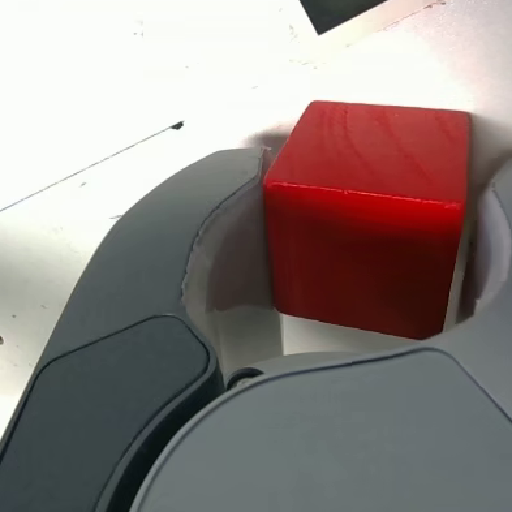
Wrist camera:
Question: Could you tell me the width of the red cube at (365, 186)?
A: 4 cm B: 2 cm
Answer: A

Question: Camera distance of the red cube at (365, 186)?
A: 10 cm B: 6 cm C: 2 cm D: 3 cm
Answer: A

